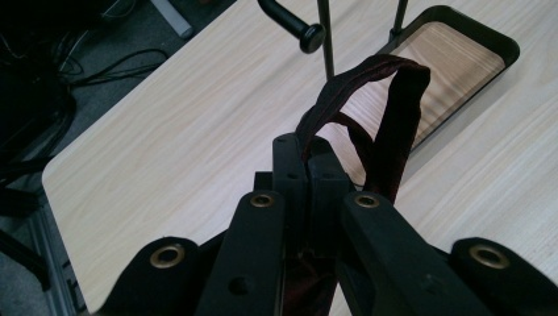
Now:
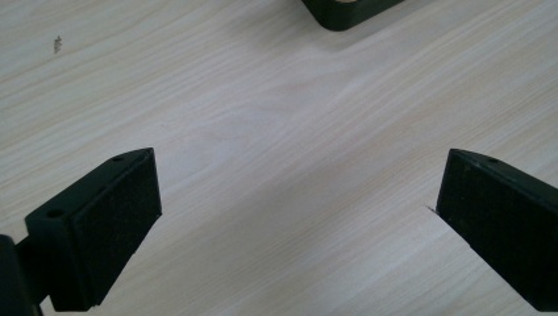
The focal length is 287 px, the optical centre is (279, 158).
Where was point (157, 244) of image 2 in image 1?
out of view
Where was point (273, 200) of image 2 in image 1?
out of view
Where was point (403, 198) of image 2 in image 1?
out of view
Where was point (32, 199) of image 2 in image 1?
out of view
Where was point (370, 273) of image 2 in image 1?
out of view
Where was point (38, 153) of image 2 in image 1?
out of view
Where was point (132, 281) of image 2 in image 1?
out of view
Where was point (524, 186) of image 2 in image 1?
on the gripper
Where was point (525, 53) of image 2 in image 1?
[549, 178]
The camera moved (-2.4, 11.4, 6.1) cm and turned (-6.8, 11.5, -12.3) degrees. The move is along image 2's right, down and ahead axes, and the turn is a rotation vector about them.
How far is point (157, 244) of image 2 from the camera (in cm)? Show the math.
Match in image 1: out of view, so can't triangulate
Depth ≈ 19.1 cm
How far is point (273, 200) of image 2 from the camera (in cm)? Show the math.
Match in image 1: out of view, so can't triangulate
Depth ≈ 19.9 cm
